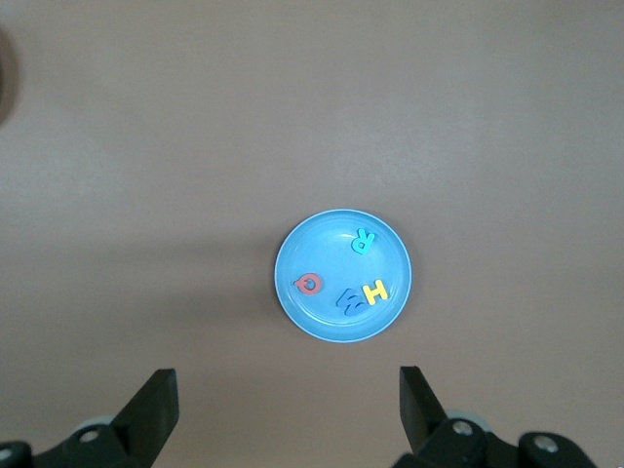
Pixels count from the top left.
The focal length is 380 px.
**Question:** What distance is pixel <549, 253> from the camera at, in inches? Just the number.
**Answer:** 21.8

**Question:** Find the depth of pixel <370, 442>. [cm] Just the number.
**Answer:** 59.8

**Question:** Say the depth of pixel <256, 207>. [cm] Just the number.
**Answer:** 56.3

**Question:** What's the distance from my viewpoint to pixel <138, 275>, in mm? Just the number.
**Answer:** 580

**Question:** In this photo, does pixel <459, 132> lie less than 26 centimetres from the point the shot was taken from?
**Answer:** no

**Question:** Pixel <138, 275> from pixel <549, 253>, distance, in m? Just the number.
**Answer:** 0.620

